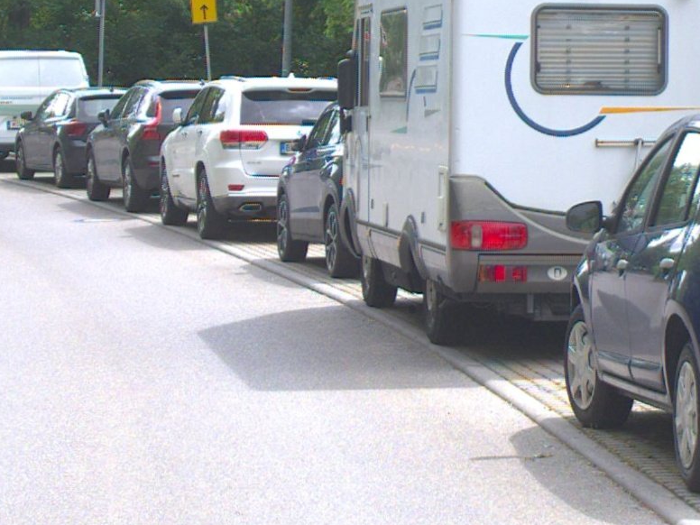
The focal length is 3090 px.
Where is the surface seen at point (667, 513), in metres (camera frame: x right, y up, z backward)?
(1.25, -0.98, -12.22)

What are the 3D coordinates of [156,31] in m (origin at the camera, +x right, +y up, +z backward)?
(-4.92, 5.84, -78.37)

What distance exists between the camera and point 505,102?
1812 cm

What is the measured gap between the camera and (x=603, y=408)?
49.0 feet

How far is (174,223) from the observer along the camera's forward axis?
36957mm

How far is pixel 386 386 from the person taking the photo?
17671mm

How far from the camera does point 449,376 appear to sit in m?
18.4

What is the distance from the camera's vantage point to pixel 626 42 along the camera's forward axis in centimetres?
1821

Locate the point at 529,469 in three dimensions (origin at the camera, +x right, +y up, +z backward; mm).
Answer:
(801, -917, -13807)

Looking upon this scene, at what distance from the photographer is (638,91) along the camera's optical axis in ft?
60.2

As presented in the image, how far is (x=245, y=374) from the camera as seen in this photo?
60.6 feet

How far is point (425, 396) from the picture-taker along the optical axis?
674 inches
